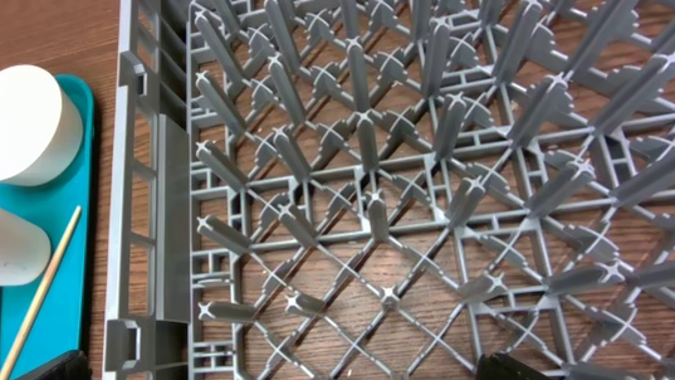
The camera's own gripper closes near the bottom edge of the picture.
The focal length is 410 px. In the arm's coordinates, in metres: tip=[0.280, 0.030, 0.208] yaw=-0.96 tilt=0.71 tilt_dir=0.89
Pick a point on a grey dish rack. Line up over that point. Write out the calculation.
Grey dish rack: pixel (612, 156)
Where the gripper would land: (351, 345)
Offset right in the image: about 0.182 m
Offset up in the image: about 0.128 m
Image right, in the arm's axes = (cos(yaw), sin(yaw)) = (cos(-0.96), sin(-0.96)) = (0.574, -0.819)
Image up, in the arm's axes = (-sin(yaw), cos(yaw)) = (0.819, 0.574)
Move = offset right * image right + offset up * image up = 0.182 * (0.574, -0.819) + 0.128 * (0.819, 0.574) = (0.209, -0.076) m
Goal = tip + move = (0.280, 0.030) + (0.209, -0.076) = (0.489, -0.046) m
Distance to move = sqrt(0.209^2 + (-0.076)^2) = 0.222 m
Lined up to begin with (within 0.02 m)? 0.222 >= 0.02, so no
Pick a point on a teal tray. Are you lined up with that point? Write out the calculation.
Teal tray: pixel (43, 203)
Where the gripper would land: (351, 345)
Offset right in the image: about -0.301 m
Offset up in the image: about 0.129 m
Image right, in the arm's axes = (cos(yaw), sin(yaw)) = (cos(-0.96), sin(-0.96)) = (0.574, -0.819)
Image up, in the arm's axes = (-sin(yaw), cos(yaw)) = (0.819, 0.574)
Move = offset right * image right + offset up * image up = -0.301 * (0.574, -0.819) + 0.129 * (0.819, 0.574) = (-0.067, 0.321) m
Goal = tip + move = (0.280, 0.030) + (-0.067, 0.321) = (0.213, 0.351) m
Distance to move = sqrt((-0.067)^2 + 0.321^2) = 0.328 m
Lined up (within 0.02 m)? 0.328 >= 0.02, so no
